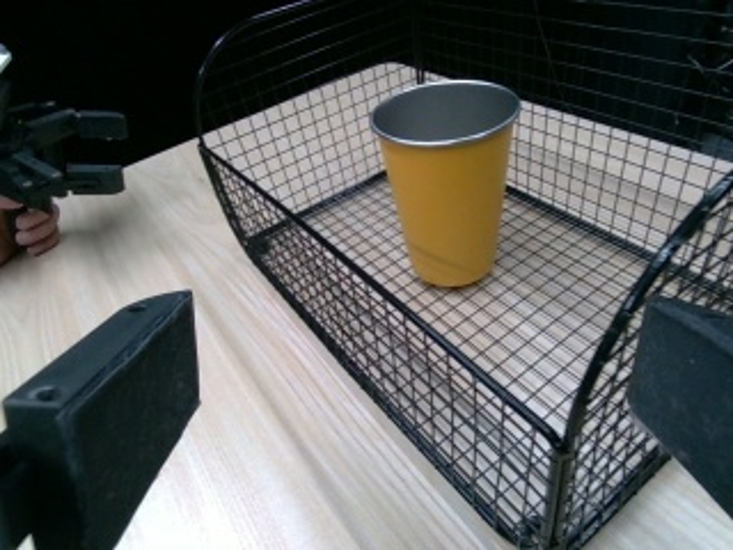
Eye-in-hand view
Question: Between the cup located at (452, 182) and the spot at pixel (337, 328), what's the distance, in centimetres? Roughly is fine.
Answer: Estimated: 12 cm.

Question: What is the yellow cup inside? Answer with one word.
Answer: Basket

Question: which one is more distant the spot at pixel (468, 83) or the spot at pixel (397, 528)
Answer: The spot at pixel (468, 83) is further.

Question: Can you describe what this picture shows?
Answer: A yellow metal cup stands in a black wire basket on a light wooden surface, with dark gripper jaws in the foreground and another gripper and part of a hand at the left.

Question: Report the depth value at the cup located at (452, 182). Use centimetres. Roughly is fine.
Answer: Looks like 27 cm.

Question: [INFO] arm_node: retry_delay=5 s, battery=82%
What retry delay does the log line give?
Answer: The retry delay is 5 s.

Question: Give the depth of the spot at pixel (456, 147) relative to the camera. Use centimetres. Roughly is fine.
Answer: I'd say 26 cm.

